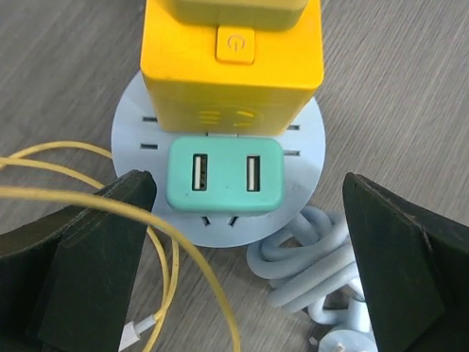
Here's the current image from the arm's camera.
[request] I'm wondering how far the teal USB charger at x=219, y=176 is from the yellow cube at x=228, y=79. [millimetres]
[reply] 32 millimetres
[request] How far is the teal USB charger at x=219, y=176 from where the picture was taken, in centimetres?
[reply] 12.3 centimetres
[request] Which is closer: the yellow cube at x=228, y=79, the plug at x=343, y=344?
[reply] The yellow cube
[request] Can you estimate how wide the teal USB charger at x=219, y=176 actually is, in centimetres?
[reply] 2.6 centimetres
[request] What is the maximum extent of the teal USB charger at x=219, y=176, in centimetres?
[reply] 3.8 centimetres
